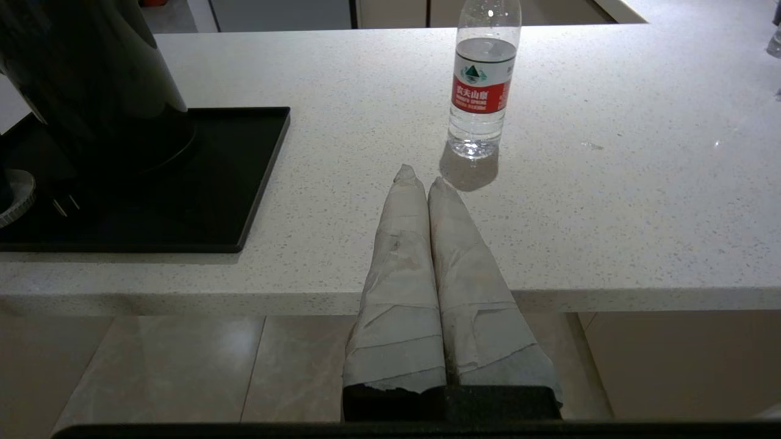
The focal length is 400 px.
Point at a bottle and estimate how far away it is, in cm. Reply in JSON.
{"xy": [489, 23], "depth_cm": 36.4}
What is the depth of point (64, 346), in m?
1.074
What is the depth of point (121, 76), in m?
0.371
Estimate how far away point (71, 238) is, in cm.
37.8
